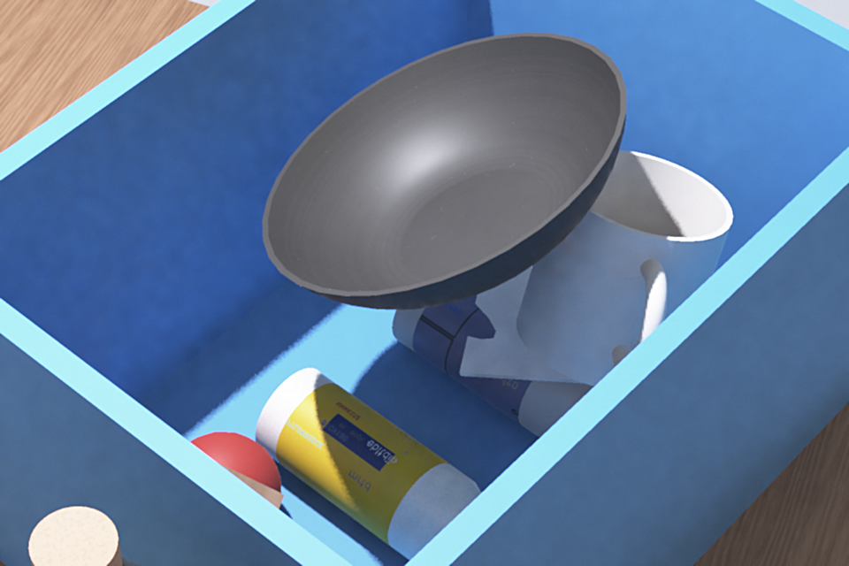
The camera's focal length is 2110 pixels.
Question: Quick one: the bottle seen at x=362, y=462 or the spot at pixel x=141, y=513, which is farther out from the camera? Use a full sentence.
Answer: In this photo, of the spot at pixel x=141, y=513 and the bottle seen at x=362, y=462, the more distant one is the bottle seen at x=362, y=462.

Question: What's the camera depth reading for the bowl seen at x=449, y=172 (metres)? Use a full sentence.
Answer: Measured from the camera, the bowl seen at x=449, y=172 is 1.054 metres away.

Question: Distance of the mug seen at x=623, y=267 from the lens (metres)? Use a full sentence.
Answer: The estimated depth of the mug seen at x=623, y=267 from the camera is 0.996 metres.

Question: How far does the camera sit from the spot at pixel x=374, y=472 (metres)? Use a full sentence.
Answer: The photo places the spot at pixel x=374, y=472 at a depth of 1.055 metres.

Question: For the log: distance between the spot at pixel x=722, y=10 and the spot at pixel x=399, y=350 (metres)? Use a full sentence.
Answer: Taking depth into account, the spot at pixel x=722, y=10 and the spot at pixel x=399, y=350 are 0.264 metres apart.

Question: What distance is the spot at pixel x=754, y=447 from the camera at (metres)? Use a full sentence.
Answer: The range from the camera to the spot at pixel x=754, y=447 is 1.058 metres.

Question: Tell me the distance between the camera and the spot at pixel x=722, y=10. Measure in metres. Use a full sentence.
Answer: The spot at pixel x=722, y=10 has a depth from the camera of 1.057 metres.

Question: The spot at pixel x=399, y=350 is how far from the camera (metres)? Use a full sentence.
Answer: The range from the camera to the spot at pixel x=399, y=350 is 1.169 metres.

